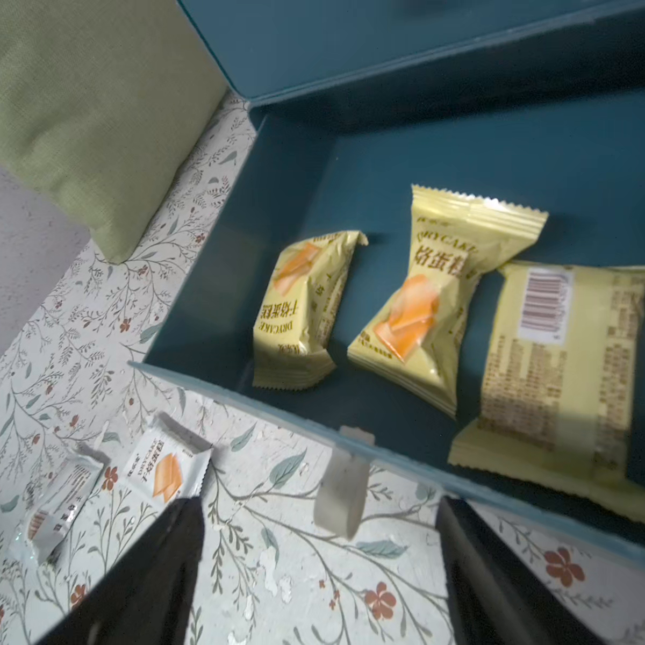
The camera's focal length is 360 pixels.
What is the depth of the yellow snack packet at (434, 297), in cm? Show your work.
True size ≈ 7.8 cm
Opposite edges: (395, 382), (482, 197)
Size in the image = √((482 − 395)² + (382 − 197)²) = 204 px
Depth = focal length × true size / size in the image = 360 × 7.8 / 204 = 13.8 cm
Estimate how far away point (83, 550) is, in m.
0.292
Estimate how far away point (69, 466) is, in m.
0.326
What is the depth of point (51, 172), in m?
0.416
